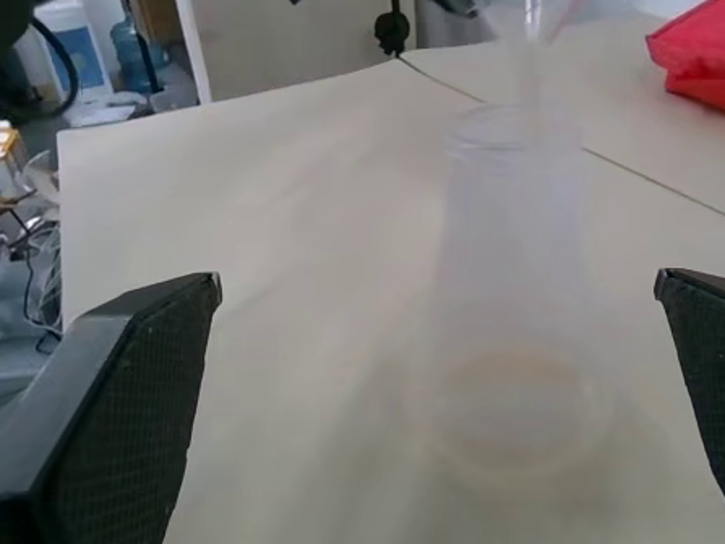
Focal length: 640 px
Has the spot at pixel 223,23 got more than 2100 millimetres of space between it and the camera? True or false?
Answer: False.
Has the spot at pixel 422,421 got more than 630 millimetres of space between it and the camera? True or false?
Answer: False.
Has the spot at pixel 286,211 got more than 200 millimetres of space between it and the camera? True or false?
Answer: True.
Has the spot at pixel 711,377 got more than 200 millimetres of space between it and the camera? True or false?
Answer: False.
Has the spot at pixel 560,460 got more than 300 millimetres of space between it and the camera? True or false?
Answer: False.
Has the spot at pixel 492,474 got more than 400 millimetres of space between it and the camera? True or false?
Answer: False.
